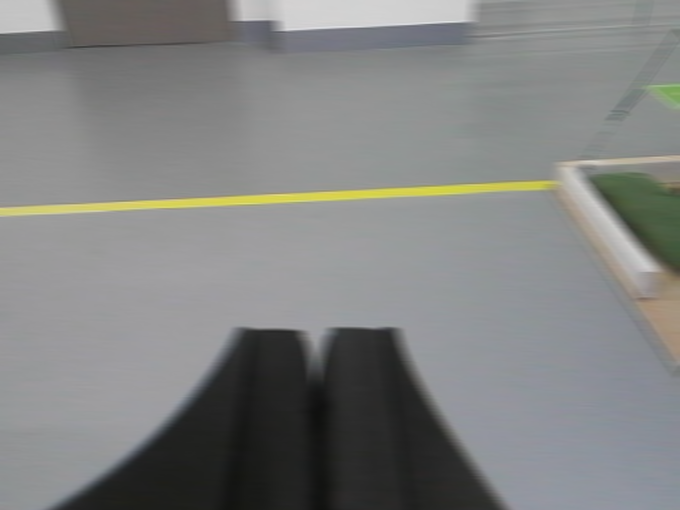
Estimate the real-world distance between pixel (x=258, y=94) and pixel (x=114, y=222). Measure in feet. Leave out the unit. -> 3.5
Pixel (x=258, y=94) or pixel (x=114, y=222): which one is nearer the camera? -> pixel (x=114, y=222)
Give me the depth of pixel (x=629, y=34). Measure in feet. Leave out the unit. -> 10.1
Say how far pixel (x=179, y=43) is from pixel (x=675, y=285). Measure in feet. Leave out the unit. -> 8.8
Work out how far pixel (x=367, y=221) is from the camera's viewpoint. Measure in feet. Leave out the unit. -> 5.8
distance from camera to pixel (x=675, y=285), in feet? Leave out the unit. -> 4.9
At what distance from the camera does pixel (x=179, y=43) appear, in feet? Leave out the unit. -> 10.7
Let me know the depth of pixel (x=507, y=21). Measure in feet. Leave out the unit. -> 10.4
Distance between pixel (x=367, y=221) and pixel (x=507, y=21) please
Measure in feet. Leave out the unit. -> 6.4
